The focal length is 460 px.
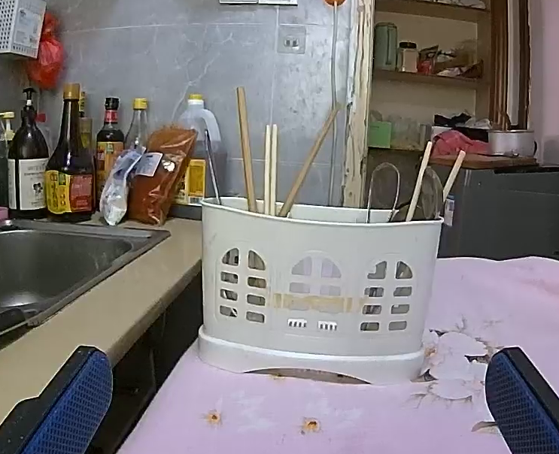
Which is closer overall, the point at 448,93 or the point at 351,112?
the point at 351,112

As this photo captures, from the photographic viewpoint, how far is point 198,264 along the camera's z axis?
63.9cm

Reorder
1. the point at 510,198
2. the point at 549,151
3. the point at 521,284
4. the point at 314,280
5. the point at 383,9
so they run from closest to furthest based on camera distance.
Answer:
1. the point at 314,280
2. the point at 521,284
3. the point at 510,198
4. the point at 549,151
5. the point at 383,9

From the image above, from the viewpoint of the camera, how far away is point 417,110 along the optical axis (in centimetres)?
222.6

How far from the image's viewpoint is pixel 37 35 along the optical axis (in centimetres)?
85.6

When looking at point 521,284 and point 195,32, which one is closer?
point 521,284

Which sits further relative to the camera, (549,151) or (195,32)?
(549,151)

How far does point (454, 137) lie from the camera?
198.2 cm

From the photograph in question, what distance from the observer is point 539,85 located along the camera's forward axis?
175.3cm

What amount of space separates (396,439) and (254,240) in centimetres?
17.0

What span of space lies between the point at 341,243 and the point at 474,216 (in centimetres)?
114.1

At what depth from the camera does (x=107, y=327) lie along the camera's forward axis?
0.406m

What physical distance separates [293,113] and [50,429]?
0.934m

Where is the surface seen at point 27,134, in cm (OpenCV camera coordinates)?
(-50.9, -18.5, 81.9)

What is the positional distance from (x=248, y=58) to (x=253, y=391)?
2.600 ft

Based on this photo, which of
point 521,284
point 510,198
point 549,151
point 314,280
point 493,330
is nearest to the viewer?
point 314,280

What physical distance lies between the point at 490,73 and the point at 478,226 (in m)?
1.168

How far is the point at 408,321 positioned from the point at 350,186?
67.4 cm

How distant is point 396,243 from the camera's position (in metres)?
0.325

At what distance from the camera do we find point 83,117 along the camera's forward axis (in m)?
0.917

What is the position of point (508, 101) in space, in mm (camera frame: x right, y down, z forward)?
(1128, -617, 2019)

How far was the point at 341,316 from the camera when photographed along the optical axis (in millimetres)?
334

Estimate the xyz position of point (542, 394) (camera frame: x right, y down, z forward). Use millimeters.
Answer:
(54, 35, 80)
